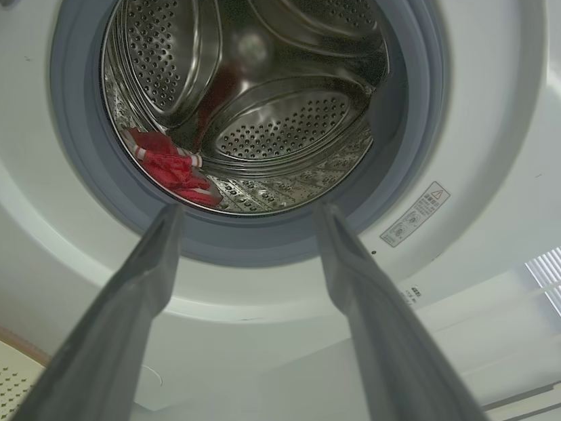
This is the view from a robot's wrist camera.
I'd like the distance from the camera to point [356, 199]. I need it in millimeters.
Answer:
approx. 364 mm
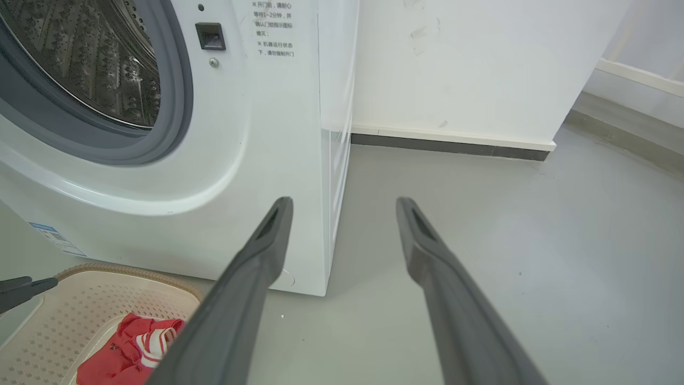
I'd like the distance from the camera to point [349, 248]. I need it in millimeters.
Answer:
approx. 647 mm
